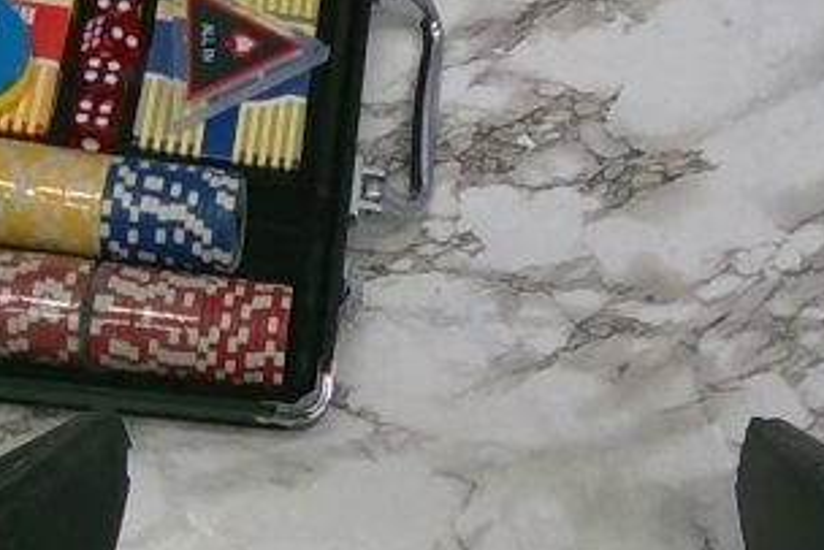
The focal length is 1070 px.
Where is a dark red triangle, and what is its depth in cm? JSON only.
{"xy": [231, 47], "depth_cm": 42.6}
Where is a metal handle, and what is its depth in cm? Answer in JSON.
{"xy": [388, 196], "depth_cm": 43.7}
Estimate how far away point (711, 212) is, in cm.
49.3
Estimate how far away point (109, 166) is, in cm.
39.1
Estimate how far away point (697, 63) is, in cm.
51.8
